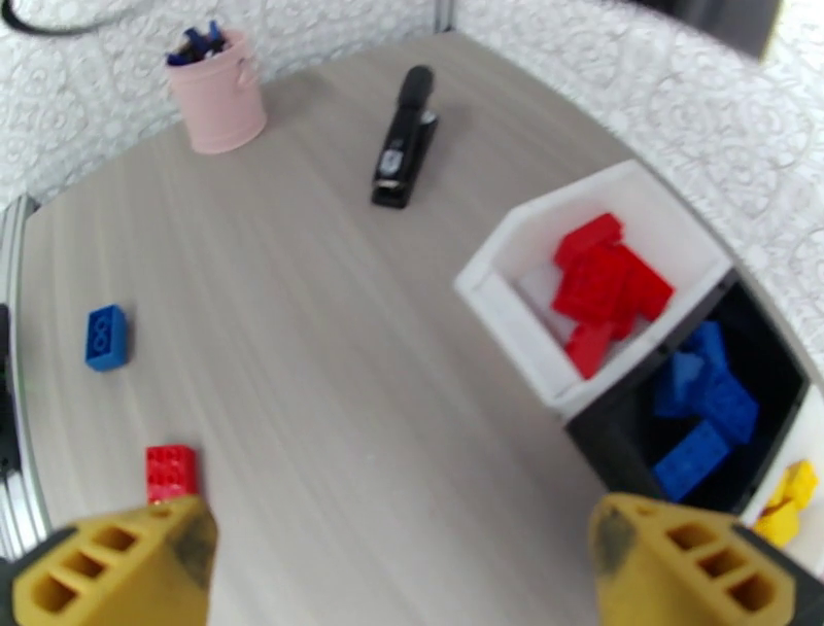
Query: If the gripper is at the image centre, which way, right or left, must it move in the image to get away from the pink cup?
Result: right
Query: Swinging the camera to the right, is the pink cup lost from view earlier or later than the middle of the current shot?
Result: earlier
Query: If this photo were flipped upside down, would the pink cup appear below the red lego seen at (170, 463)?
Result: yes
